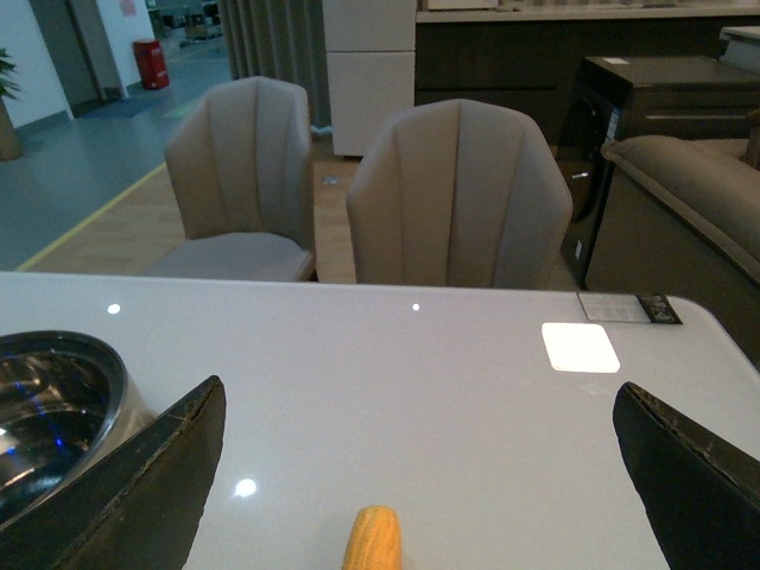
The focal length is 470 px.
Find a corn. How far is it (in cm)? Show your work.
Position in the image: (373, 549)
Edge pixels: (350, 537), (400, 537)
Apparent size = 400 - 350 = 50 px
Actual size ≈ 4.0 cm
Distance from the camera = focal length · actual size / apparent size = 470 · 4.0 / 50 = 37.6 cm
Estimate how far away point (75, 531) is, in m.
0.06
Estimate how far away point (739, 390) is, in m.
0.59
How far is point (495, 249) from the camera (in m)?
1.13
